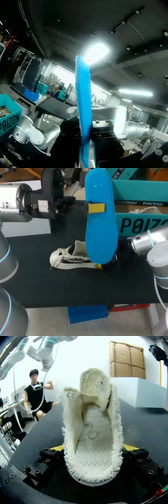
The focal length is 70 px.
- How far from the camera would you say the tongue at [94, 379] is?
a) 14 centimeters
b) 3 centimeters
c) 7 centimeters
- a
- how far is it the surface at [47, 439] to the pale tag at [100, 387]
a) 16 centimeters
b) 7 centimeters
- a
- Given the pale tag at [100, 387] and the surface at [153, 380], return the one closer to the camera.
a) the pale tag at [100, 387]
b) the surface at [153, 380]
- a
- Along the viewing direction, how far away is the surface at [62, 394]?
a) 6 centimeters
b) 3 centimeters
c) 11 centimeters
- c
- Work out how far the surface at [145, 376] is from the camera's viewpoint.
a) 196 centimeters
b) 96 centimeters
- b
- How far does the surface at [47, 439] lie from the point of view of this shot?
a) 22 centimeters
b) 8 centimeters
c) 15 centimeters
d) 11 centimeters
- c
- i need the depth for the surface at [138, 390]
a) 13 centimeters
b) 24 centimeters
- b
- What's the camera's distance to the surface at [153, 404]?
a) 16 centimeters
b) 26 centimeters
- b
